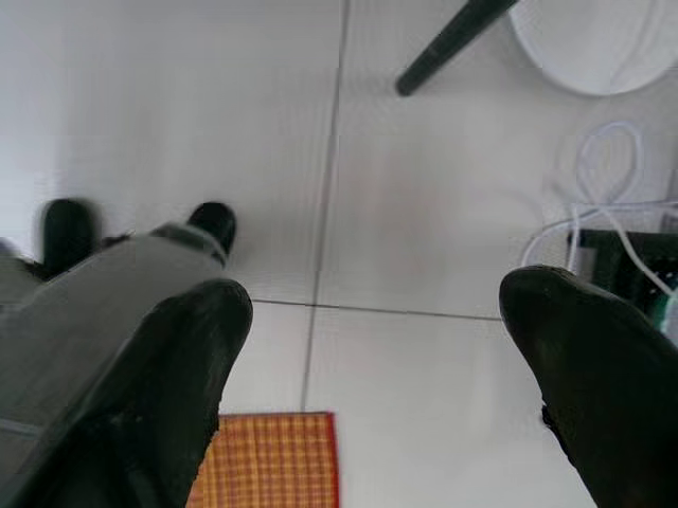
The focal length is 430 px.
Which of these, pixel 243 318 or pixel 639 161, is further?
pixel 639 161

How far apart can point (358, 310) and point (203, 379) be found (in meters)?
0.566

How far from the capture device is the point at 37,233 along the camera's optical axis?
22.42 inches

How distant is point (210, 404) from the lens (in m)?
0.081

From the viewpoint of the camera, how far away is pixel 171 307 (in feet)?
0.253

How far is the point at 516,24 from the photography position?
592 millimetres

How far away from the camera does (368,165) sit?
23.99 inches

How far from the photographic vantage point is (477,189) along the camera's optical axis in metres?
0.634

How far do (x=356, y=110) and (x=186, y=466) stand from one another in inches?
22.62

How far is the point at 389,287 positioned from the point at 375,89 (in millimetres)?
285

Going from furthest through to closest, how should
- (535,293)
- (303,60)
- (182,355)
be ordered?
1. (303,60)
2. (535,293)
3. (182,355)

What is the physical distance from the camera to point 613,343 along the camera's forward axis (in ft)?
0.226

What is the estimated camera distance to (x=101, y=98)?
0.561m

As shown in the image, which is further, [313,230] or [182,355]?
[313,230]

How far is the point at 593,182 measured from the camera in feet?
2.132

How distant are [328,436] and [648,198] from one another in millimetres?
621

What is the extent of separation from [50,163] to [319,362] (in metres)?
0.459

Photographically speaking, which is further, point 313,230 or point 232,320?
point 313,230

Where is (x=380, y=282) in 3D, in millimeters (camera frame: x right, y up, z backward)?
(67, -54, -636)

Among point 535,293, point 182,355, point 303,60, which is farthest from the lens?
point 303,60

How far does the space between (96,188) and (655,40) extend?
80.6 centimetres

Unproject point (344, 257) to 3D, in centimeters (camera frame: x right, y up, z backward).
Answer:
(1.3, -1.7, -62.4)

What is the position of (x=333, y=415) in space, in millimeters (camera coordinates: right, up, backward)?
(-4, -260, -650)
